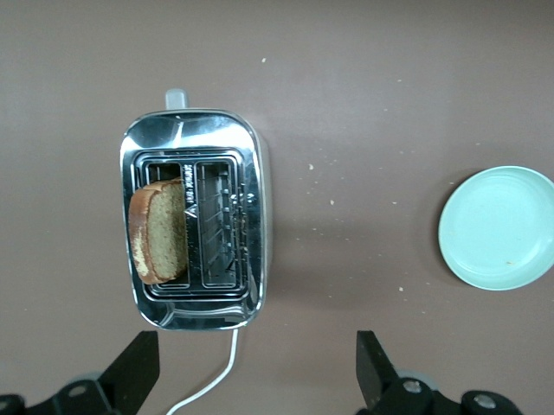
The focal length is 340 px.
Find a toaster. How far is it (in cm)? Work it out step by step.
Location: (206, 147)
Endpoints: (191, 108), (204, 329)
Apparent size = √((204 − 191)² + (329 − 108)²) = 221 px
Real size ≈ 24.5 cm
Depth = focal length × real size / apparent size = 340 × 24.5 / 221 = 37.7 cm
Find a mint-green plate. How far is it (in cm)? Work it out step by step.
Location: (497, 218)
Endpoints: (496, 168), (496, 290)
Apparent size = 290 − 168 = 122 px
Real size ≈ 19.7 cm
Depth = focal length × real size / apparent size = 340 × 19.7 / 122 = 54.9 cm
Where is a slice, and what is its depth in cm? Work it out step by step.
Location: (157, 207)
Endpoints: (154, 182), (160, 282)
Apparent size = √((160 − 154)² + (282 − 182)²) = 100 px
Real size ≈ 10.4 cm
Depth = focal length × real size / apparent size = 340 × 10.4 / 100 = 35.4 cm
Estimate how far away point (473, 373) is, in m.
0.581
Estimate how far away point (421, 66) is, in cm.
50.7
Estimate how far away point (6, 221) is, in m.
0.555
